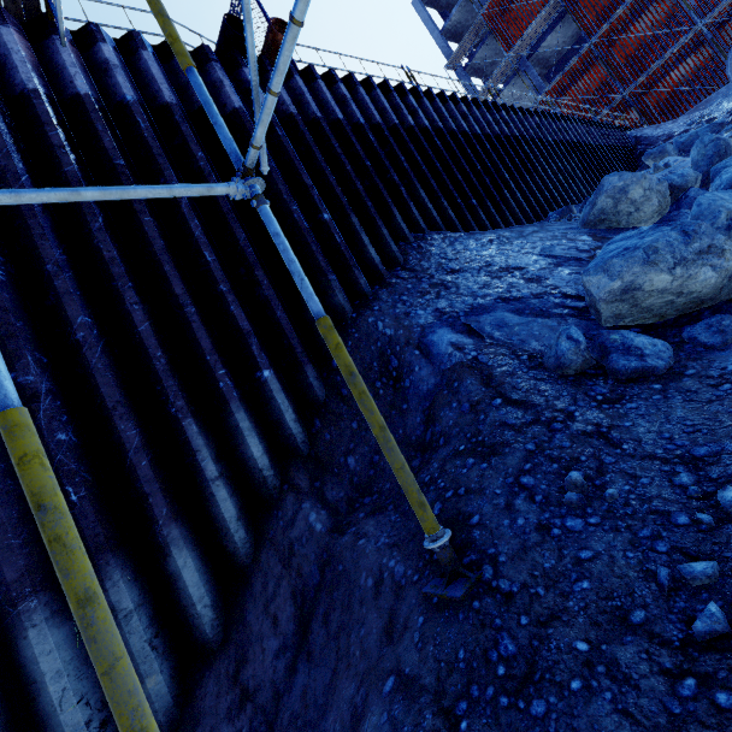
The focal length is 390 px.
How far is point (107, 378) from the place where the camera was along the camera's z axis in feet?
11.9

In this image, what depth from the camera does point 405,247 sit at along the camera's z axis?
21.6 feet

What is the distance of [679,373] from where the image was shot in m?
2.77

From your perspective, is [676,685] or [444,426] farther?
[444,426]

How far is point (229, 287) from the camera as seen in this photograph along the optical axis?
461cm

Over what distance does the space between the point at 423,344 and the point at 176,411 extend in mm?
2696

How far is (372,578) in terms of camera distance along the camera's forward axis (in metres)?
2.71

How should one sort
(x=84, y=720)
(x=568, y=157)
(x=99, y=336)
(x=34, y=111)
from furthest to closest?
1. (x=568, y=157)
2. (x=34, y=111)
3. (x=99, y=336)
4. (x=84, y=720)

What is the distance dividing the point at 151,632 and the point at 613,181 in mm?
8029

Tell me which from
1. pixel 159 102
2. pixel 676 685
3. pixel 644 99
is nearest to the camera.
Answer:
pixel 676 685

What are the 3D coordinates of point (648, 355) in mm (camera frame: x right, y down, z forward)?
(2184, -78, 2987)

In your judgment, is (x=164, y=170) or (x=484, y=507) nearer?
(x=484, y=507)

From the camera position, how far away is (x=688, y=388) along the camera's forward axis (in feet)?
8.53

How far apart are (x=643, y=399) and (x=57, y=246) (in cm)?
538

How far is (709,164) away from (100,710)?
479 inches

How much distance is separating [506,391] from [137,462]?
3.36m

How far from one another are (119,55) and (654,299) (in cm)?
710

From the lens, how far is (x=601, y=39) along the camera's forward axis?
23.8 m

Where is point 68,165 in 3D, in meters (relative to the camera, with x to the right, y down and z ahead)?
(-3.24, -2.18, 4.19)

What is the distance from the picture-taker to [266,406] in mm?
4395

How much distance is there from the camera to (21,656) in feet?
9.07

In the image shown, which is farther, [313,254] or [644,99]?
[644,99]

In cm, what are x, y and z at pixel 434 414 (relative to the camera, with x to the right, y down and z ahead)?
(66, 48, 376)
